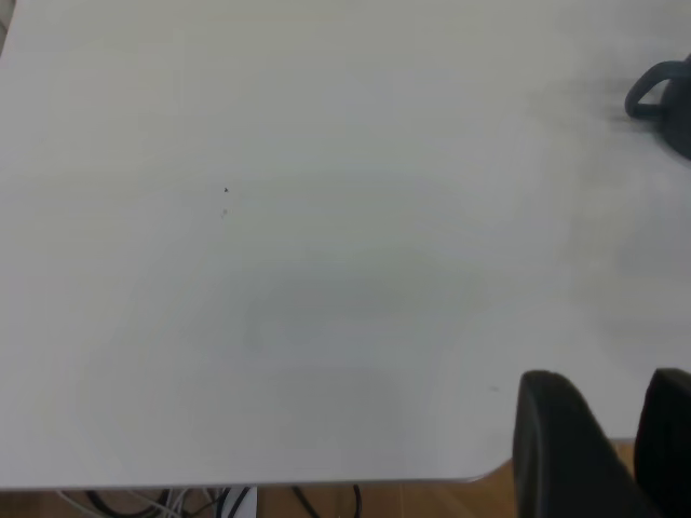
distance camera the surface at [439, 231]
In millimetres, please. Answer in a sentence. It's roughly 534 mm from the lens.
Report the depth value at the cup at pixel [661, 93]. In millimetres, please. Tell me briefly. Roughly 588 mm from the viewpoint.
Which one is more distant from the lens: the surface at [212, 448] or the surface at [34, 95]? Answer in a sentence. The more distant is the surface at [34, 95].
does the surface at [83, 485] exceed 900 mm in distance from the camera
Reply YES or NO. NO
Tell me the distance between the camera and the surface at [540, 236]. In millimetres, please. Answer in a sentence. The depth is 532 mm.
